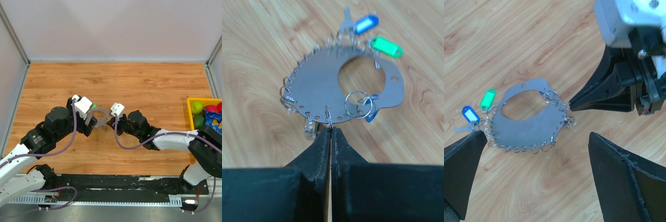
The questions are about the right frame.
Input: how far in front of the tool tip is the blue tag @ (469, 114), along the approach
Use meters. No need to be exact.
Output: 0.17 m
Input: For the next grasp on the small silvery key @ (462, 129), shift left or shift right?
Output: left
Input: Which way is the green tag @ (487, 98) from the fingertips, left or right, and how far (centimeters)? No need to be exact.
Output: left: 10 cm
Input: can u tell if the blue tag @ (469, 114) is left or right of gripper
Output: left
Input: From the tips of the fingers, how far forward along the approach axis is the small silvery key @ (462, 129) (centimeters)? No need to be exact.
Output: 14 cm
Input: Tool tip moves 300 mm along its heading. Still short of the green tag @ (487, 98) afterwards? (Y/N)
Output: N
